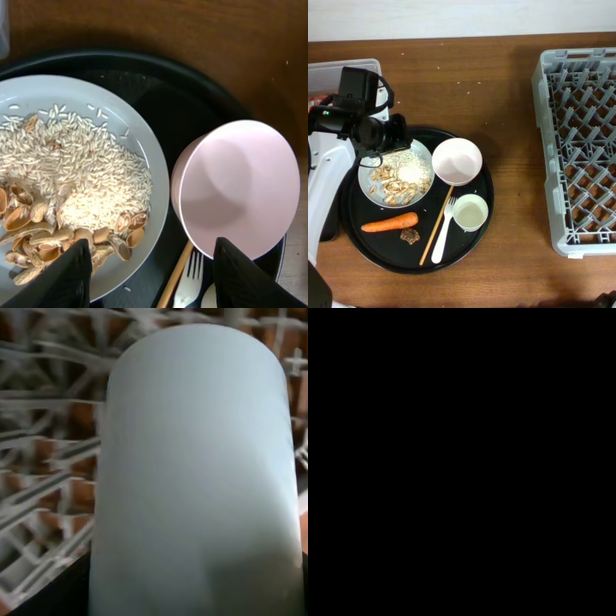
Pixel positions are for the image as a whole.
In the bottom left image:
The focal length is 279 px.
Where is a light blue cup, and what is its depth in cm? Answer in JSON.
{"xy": [197, 462], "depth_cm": 6.7}
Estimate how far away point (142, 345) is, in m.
0.083
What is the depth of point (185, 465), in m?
0.067
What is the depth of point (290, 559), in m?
0.072
